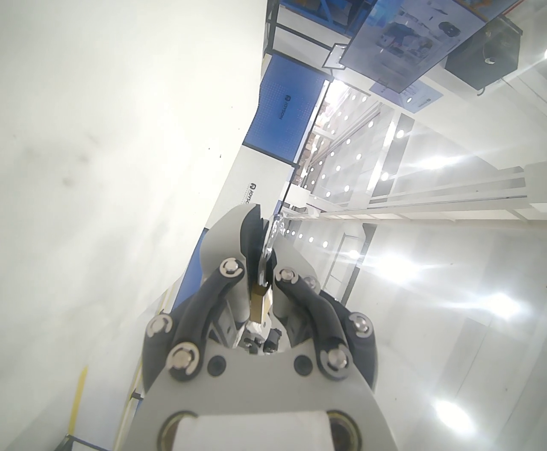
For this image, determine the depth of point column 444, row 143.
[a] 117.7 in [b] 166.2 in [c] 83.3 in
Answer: b
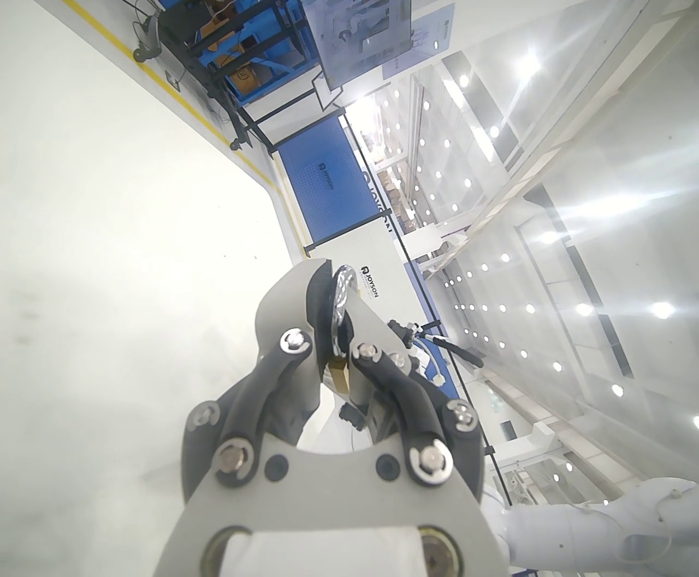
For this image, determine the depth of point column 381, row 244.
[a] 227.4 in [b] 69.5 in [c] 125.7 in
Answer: c
